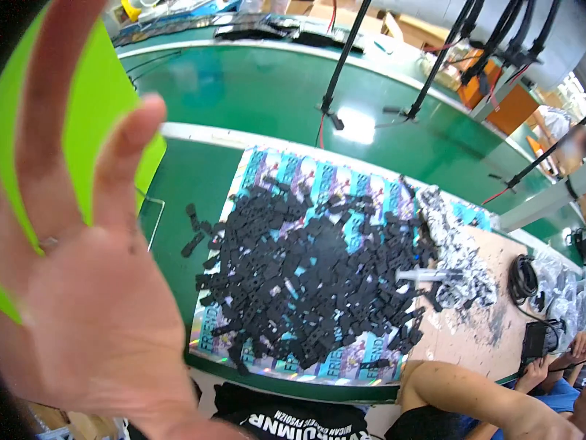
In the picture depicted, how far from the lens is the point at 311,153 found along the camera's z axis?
0.423 meters

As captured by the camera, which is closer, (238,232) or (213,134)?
(238,232)

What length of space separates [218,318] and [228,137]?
1.110ft

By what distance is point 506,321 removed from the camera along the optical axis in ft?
0.973

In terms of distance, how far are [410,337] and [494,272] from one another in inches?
10.58

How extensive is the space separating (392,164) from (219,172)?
2.739ft

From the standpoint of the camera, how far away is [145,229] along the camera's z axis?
0.357 metres

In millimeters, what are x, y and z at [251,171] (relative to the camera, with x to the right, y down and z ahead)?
(-76, -87, 401)

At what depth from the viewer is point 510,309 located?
304 mm

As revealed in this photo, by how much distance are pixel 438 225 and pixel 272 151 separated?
0.342 m

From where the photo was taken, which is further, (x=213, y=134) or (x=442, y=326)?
(x=213, y=134)

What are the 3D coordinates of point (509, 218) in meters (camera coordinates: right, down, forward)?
(0.551, -0.009, 0.374)

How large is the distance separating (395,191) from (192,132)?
440 mm

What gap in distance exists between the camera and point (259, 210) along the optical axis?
36.7 centimetres

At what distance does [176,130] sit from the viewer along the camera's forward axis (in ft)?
1.421

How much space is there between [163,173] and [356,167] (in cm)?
39.0

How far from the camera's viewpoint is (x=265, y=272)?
0.333 meters

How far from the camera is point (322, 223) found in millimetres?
373

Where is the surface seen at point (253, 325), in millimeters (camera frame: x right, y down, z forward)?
(-62, 157, 307)

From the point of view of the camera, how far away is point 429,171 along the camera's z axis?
0.880 metres
